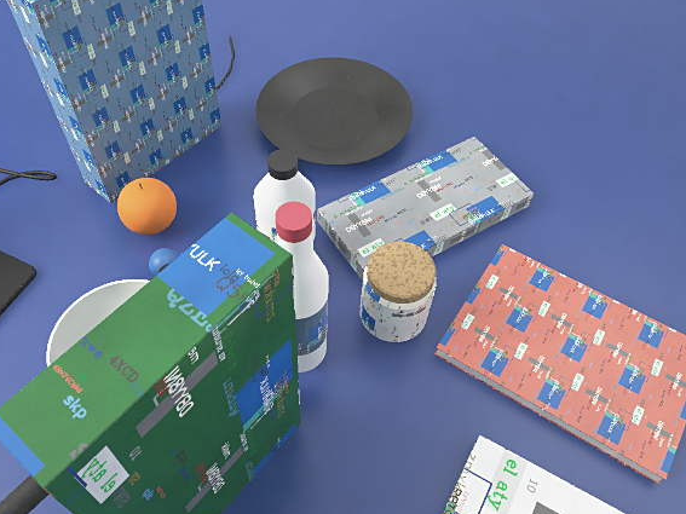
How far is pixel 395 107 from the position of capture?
36.07 inches

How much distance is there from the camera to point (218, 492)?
56.5 cm

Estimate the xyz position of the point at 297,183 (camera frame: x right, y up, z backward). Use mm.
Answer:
(-47, 75, -648)

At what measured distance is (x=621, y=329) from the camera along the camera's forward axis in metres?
0.72

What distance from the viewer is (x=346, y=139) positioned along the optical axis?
0.89 metres

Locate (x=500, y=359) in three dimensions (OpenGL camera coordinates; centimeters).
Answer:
(16.6, -10.8, -69.3)

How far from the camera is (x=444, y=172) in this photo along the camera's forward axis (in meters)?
0.83

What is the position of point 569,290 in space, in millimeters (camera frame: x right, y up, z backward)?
(257, -38, -746)

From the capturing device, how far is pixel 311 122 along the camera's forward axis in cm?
90.6

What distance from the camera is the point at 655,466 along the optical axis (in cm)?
63.5

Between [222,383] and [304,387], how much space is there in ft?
0.83

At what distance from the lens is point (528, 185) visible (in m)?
0.86

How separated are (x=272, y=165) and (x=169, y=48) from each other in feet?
0.77

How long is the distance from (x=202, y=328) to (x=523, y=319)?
1.453 ft

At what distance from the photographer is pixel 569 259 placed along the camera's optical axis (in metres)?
0.79
